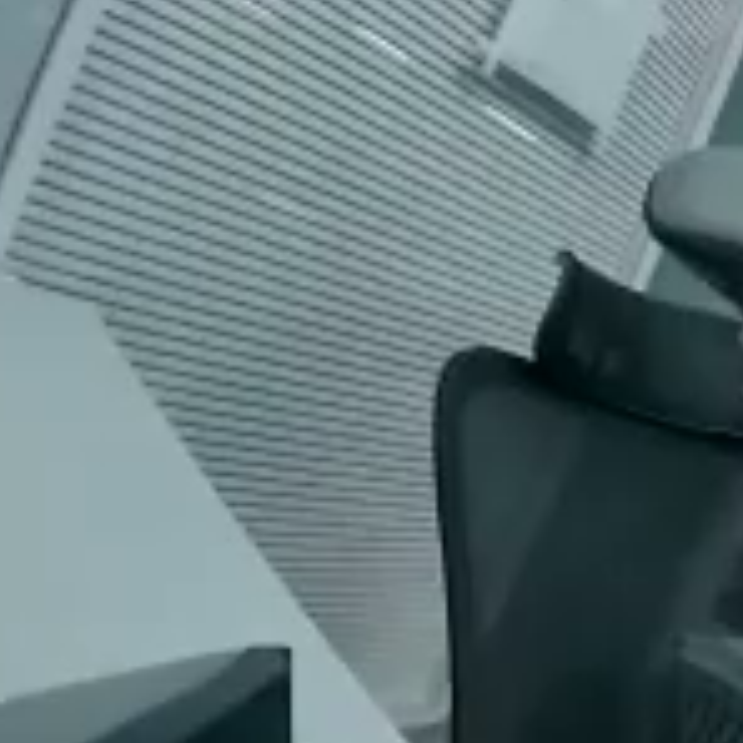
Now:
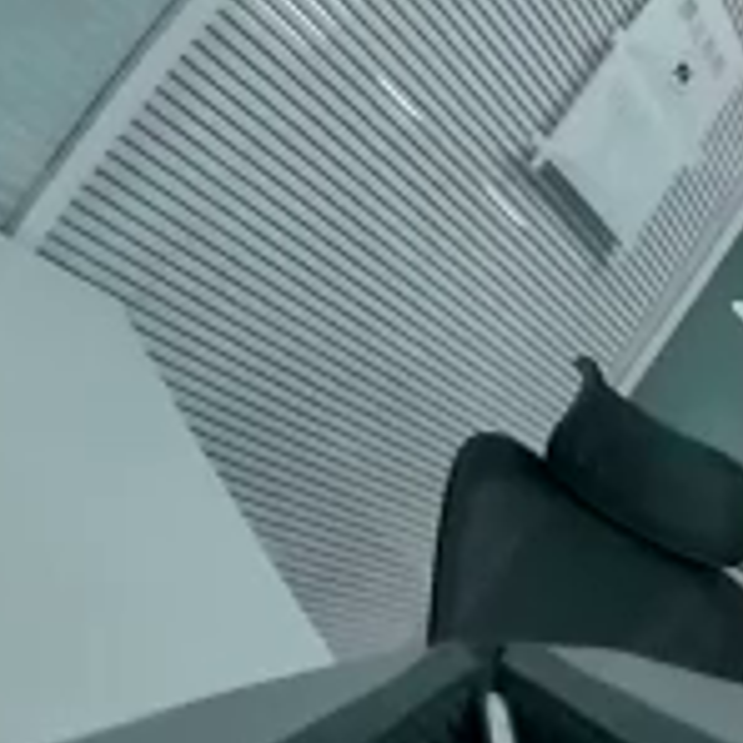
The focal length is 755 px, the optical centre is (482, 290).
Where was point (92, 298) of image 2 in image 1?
[59, 306]
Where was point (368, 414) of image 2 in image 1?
[380, 356]
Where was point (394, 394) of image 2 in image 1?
[394, 330]
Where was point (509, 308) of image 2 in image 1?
[497, 220]
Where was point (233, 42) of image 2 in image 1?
[144, 19]
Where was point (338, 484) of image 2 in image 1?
[357, 430]
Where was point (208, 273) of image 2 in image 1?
[178, 254]
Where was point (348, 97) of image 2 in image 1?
[273, 46]
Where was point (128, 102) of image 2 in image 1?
[49, 107]
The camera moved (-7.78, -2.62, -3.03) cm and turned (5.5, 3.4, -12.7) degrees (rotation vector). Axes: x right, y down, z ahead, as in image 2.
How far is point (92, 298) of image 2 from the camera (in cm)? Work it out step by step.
In image 1: (59, 306)
Lens distortion: too large to triangulate
Depth by eye ~ 75.1 cm
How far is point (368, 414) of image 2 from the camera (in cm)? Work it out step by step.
In image 1: (380, 356)
Lens distortion: small
Corrected for the turn = (380, 356) rotated by (-5.5, -3.4, 12.7) degrees = (312, 401)
Shift in x = 312 - 368 = -56 px
Pixels from centre = 312 - 482 = -170 px
Depth = (focal length * move right - pixels from centre * move ahead) / shift = (755 * (-7.78) - (-170) * (-3.03)) / (-56) = (-5873.9 - 515.1) / (-56) = -6389 / (-56) = 114.1 cm
